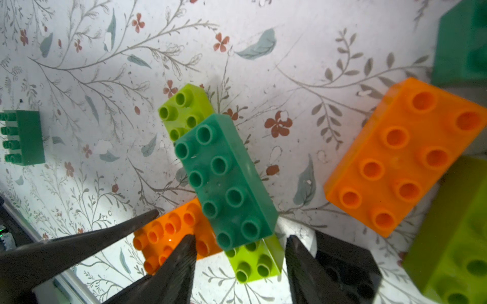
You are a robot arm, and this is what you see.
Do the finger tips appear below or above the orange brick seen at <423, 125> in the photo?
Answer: Below.
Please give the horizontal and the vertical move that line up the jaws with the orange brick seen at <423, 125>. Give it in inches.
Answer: Right by 3.0 in / up by 2.5 in.
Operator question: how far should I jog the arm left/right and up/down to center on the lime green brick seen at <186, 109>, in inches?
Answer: Left by 1.4 in / up by 2.4 in.
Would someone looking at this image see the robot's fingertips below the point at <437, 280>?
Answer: No.
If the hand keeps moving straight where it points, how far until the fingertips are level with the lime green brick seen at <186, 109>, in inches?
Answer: 1.7 in.
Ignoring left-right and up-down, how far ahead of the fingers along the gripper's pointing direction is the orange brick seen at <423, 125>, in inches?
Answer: 0.3 in.
